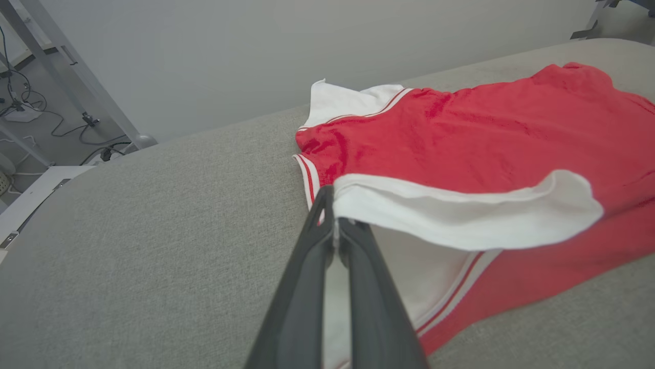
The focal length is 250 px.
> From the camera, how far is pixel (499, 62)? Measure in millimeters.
383 mm.
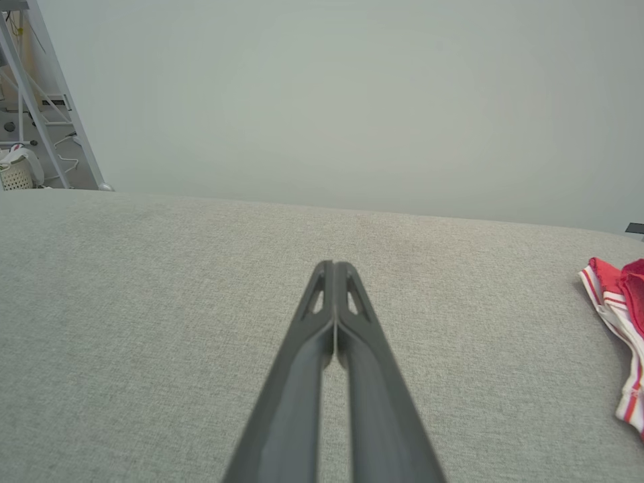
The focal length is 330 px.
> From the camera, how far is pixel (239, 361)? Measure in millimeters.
236 mm.
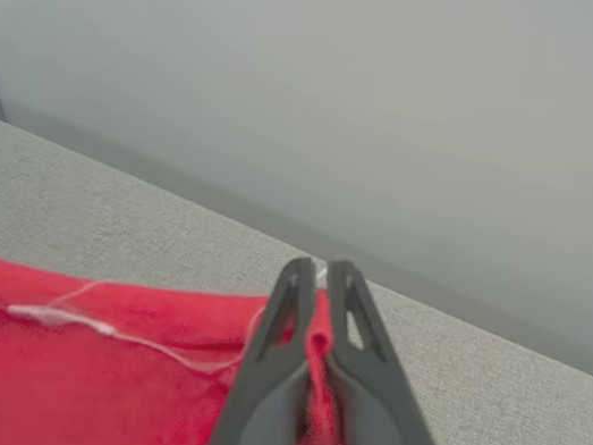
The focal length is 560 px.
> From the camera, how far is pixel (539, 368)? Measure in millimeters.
345 mm.
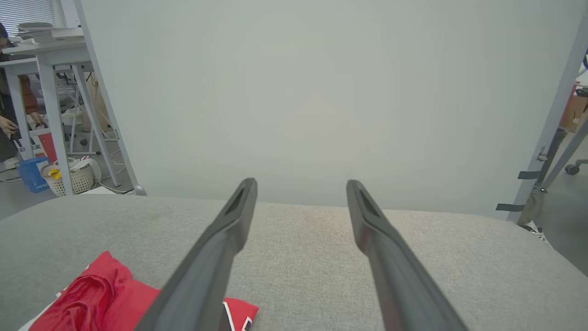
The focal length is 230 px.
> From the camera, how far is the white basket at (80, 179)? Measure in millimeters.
1131 mm.
